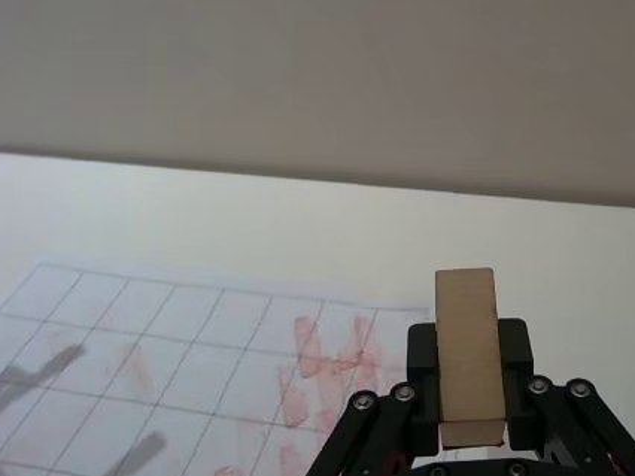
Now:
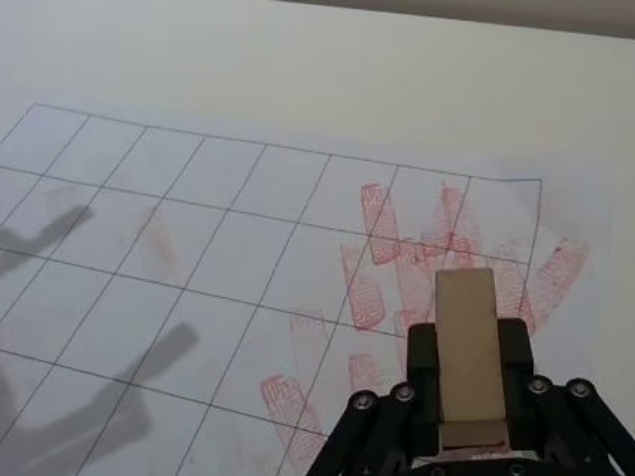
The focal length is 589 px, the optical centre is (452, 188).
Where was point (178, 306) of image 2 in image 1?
[151, 419]
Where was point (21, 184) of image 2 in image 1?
[27, 329]
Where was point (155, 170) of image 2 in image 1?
[136, 313]
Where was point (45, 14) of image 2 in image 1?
[49, 189]
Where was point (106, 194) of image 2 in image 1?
[96, 334]
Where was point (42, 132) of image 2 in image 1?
[45, 286]
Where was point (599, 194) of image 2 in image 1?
hidden
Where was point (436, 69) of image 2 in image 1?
[355, 225]
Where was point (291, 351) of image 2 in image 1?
[237, 447]
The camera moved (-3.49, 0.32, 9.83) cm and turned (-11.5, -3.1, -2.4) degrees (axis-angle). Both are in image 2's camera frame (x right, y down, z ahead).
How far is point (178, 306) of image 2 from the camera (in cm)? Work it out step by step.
In image 1: (151, 419)
Lens distortion: small
With the camera's turn undone = (151, 419) rotated by (11.5, 3.1, 2.4) degrees = (198, 276)
Parallax in y = 276 - 306 = -30 px
Pixels from centre = 276 - 188 = 88 px
Depth = (focal length · move down - pixels from centre · move ahead) / parallax = (589 · 0.32 - 88 · 9.83) / (-30) = (188.48 - 865.04) / (-30) = -676.56 / (-30) = 22.6 cm
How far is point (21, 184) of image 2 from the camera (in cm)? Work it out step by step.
In image 1: (27, 329)
Lens distortion: small
With the camera's turn undone = (27, 329) rotated by (11.5, 3.1, 2.4) degrees = (80, 189)
Parallax in x = 80 - 21 = 59 px
Pixels from centre = 80 - 452 = -372 px
Depth = (focal length · move right - pixels from centre · move ahead) / parallax = (589 · (-3.49) - (-372) · 9.83) / 59 = (-2055.61 - (-3656.76)) / 59 = 1601.15 / 59 = 27.1 cm
